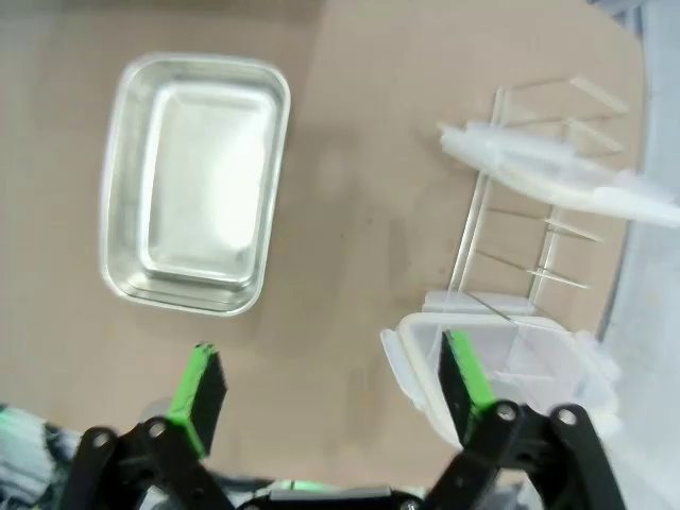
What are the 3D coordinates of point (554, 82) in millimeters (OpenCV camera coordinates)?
(214, -181, 316)

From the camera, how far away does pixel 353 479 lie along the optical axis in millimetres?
392

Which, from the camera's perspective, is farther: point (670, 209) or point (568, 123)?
point (568, 123)

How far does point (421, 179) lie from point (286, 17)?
0.185 metres

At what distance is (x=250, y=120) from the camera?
0.985ft

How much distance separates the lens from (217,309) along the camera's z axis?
0.326 m

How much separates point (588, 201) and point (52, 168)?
1.395 ft

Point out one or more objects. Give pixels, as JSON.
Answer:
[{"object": "wire rack", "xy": [499, 266]}, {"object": "clear lids", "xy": [510, 368]}]

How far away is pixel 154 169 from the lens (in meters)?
0.301

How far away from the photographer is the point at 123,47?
0.272 m

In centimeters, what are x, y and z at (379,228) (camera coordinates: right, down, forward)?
(3.4, -3.0, 33.2)

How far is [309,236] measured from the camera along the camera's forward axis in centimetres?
32.8

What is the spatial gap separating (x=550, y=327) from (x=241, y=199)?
1.081ft

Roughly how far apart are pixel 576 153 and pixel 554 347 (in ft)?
0.643

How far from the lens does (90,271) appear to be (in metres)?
0.313

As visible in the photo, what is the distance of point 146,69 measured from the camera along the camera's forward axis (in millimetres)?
266

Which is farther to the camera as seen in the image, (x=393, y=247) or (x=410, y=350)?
(x=393, y=247)

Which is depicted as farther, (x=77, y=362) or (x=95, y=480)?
(x=77, y=362)
